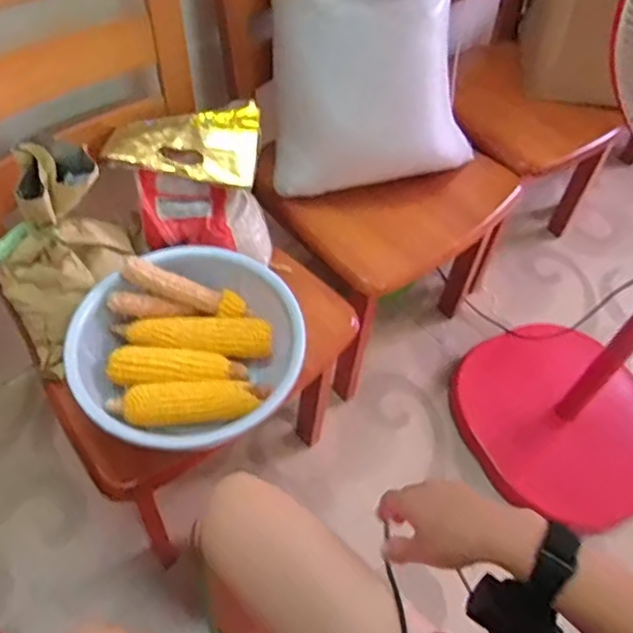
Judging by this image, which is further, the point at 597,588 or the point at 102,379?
the point at 102,379

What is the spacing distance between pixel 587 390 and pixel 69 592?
1.065 meters

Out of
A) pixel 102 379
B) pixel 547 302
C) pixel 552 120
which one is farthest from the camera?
pixel 547 302

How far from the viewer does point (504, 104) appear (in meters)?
1.260

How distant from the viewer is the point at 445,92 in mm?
995

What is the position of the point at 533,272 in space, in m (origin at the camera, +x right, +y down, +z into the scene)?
(0.534, -0.114, 1.521)

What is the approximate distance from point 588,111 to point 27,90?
3.522 feet

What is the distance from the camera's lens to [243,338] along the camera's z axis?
803 mm

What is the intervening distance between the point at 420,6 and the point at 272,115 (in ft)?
1.038

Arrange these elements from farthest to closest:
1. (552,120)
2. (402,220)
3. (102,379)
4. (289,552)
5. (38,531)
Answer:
(552,120)
(38,531)
(402,220)
(102,379)
(289,552)

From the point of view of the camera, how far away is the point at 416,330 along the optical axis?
4.513ft

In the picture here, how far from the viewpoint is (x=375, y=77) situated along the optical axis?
937 mm

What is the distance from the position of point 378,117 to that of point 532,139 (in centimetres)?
43.5

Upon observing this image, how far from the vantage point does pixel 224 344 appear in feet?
2.633

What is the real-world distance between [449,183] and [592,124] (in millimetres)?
403

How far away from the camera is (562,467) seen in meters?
1.225

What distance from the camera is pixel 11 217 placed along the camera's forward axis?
793mm

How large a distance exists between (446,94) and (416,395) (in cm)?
62.5

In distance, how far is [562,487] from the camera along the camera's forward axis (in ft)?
3.959

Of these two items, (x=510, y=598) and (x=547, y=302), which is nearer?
(x=510, y=598)

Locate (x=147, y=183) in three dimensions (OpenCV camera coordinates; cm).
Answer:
(-23.8, -18.8, 82.3)

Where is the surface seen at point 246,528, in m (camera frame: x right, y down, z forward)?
(-0.065, 0.190, 0.578)

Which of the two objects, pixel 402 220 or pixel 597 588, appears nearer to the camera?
pixel 597 588
